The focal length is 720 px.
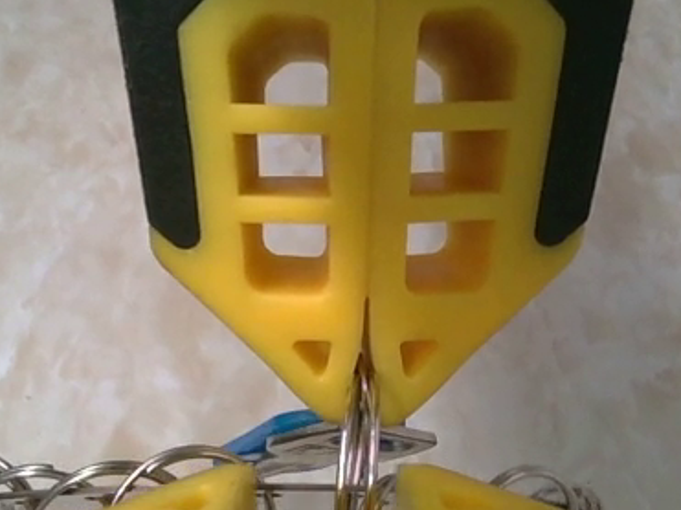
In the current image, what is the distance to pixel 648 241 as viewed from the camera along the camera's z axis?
0.46m

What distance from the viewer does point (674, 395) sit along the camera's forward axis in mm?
409

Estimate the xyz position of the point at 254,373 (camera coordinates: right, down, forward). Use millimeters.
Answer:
(-41, 56, 346)

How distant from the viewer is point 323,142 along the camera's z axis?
80mm

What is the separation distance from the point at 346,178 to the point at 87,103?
1.128 feet

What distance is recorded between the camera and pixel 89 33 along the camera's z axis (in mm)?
407

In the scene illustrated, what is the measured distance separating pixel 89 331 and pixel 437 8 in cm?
29.6

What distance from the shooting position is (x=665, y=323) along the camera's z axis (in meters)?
0.43

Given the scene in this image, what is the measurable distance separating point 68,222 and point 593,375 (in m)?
0.29

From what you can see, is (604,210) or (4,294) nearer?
(4,294)

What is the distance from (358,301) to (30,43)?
0.37 m

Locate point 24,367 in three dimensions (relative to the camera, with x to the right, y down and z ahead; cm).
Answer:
(-14.0, 5.0, 31.7)

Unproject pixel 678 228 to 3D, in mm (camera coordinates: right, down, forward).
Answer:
(218, -17, 469)

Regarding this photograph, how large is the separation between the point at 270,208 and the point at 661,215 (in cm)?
44.4

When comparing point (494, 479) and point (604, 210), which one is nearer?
point (494, 479)

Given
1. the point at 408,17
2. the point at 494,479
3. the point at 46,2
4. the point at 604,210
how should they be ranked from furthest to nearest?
1. the point at 604,210
2. the point at 46,2
3. the point at 494,479
4. the point at 408,17

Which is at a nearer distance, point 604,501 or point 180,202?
point 180,202

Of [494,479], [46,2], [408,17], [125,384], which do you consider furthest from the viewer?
[46,2]

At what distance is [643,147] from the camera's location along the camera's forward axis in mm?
495

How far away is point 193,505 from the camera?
0.08 meters

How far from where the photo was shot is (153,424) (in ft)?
1.06

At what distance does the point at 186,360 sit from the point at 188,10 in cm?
28.4

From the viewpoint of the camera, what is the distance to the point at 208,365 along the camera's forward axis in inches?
13.44
